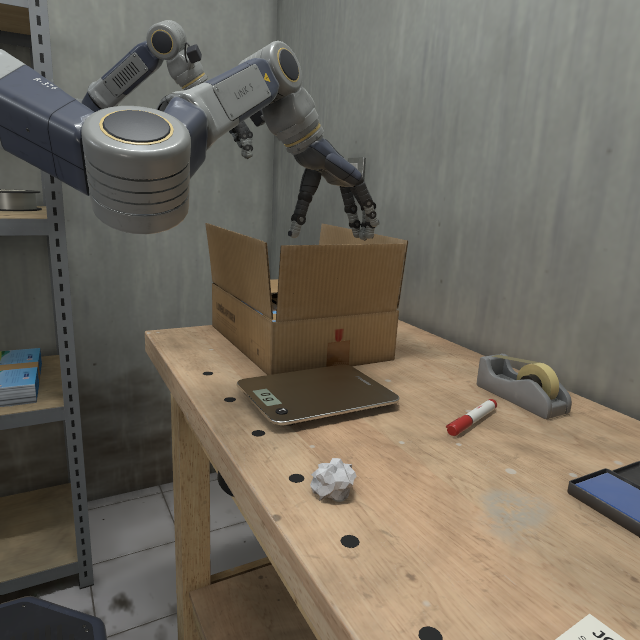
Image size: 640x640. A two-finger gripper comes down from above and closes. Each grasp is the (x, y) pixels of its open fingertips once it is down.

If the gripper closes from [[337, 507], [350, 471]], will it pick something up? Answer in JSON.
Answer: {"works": true}

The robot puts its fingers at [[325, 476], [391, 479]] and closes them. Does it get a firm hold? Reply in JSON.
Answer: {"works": false, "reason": "finger_hits_object"}

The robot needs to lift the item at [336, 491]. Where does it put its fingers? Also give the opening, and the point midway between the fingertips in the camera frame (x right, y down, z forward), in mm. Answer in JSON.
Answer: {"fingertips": [[301, 484], [364, 489]], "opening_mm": 71, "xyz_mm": [15, 187, 574]}

